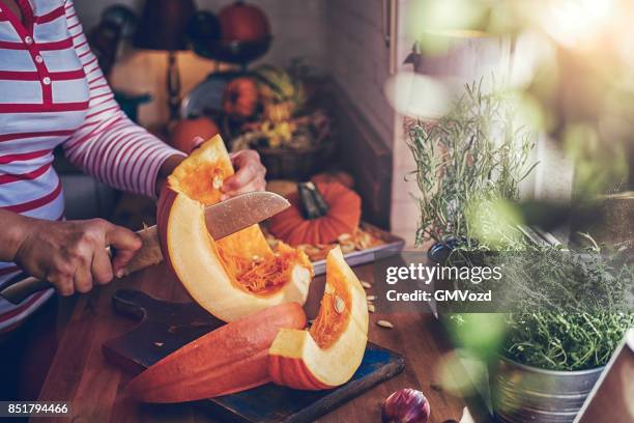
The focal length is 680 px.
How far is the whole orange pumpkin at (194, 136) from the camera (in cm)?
248.2
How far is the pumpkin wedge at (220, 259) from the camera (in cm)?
113.2
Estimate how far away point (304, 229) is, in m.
1.727
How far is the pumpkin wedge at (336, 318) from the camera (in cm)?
98.1
